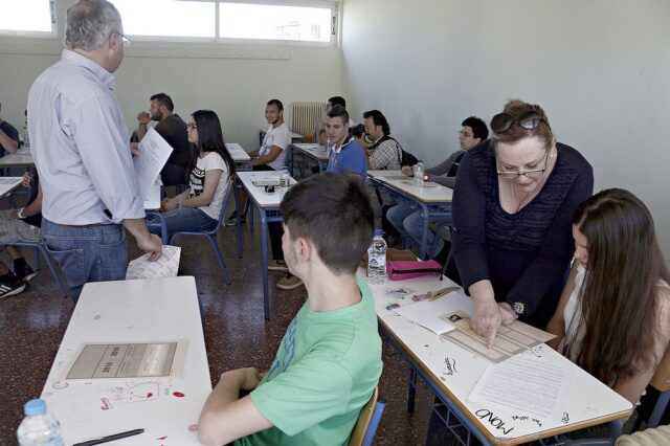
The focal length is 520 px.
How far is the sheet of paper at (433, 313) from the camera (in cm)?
170.4
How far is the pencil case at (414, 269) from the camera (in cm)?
197.1
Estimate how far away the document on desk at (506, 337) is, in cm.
153.1
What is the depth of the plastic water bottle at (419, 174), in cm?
421.1
